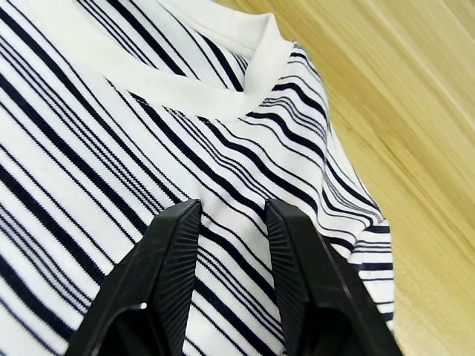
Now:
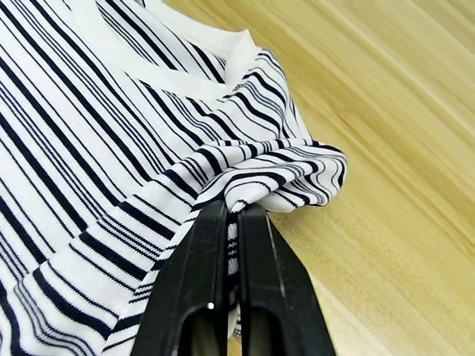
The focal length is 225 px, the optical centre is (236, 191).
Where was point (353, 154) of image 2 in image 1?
[398, 188]
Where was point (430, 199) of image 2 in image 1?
[464, 234]
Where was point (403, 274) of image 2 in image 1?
[446, 324]
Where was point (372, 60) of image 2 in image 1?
[407, 67]
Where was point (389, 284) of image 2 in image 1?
[435, 339]
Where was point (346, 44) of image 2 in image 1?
[382, 46]
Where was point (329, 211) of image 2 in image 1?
hidden
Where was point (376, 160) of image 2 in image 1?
[419, 193]
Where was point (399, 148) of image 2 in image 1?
[437, 177]
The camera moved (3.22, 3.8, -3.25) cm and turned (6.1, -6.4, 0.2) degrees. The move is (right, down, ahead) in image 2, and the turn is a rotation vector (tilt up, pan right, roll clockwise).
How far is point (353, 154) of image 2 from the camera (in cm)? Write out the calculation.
Same point in image 1: (398, 188)
Lens distortion: small
Corrected for the turn = (398, 188) rotated by (-6.1, 6.4, -0.2) degrees = (441, 212)
Shift in x = 441 - 353 = 88 px
Pixels from centre = 441 - 236 = 205 px
Depth = (focal length * move right - pixels from centre * move ahead) / shift = (225 * 3.22 - 205 * (-3.25)) / 88 = (724.5 - (-666.25)) / 88 = 1390.75 / 88 = 15.8 cm
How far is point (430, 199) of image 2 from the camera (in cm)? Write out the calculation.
Same point in image 1: (464, 234)
Lens distortion: small
Corrected for the turn = (464, 234) rotated by (-6.1, 6.4, -0.2) degrees = (530, 266)
Shift in x = 530 - 430 = 100 px
Pixels from centre = 530 - 236 = 294 px
Depth = (focal length * move right - pixels from centre * move ahead) / shift = (225 * 3.22 - 294 * (-3.25)) / 100 = (724.5 - (-955.5)) / 100 = 1680 / 100 = 16.8 cm
